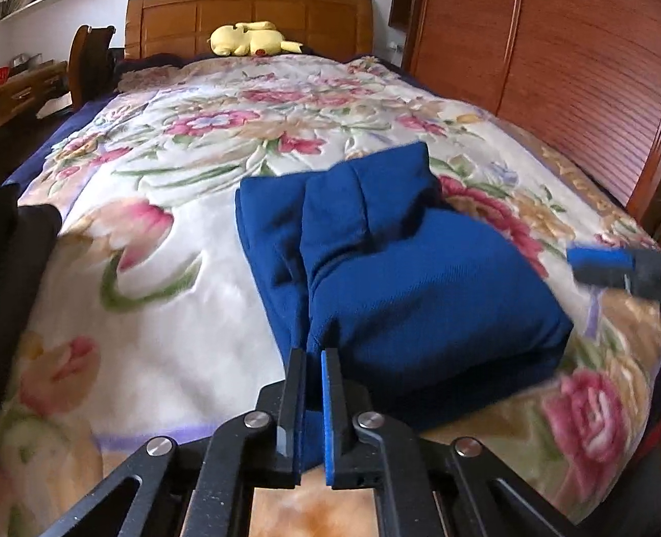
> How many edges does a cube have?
Twelve edges.
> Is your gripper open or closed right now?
My gripper is nearly closed, with only a narrow gap between its jaws.
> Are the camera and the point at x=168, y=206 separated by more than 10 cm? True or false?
True
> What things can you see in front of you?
I can see a bed with a floral cover and wooden headboard, a folded blue cloth, a yellow plush toy, wooden furniture and gripper jaws.
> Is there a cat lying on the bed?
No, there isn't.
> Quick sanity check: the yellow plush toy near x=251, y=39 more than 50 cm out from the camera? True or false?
True
